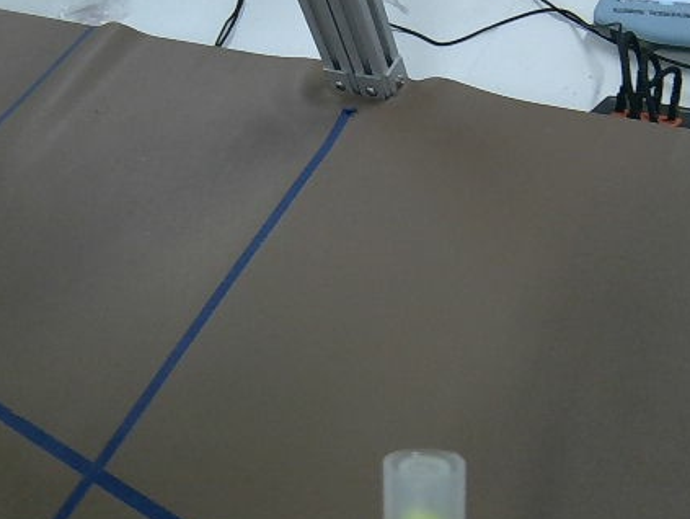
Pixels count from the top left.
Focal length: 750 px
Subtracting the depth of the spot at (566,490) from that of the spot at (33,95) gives 41 cm.
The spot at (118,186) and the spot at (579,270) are 42 cm apart.
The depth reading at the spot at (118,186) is 69 cm.
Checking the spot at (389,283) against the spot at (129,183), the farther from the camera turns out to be the spot at (129,183).
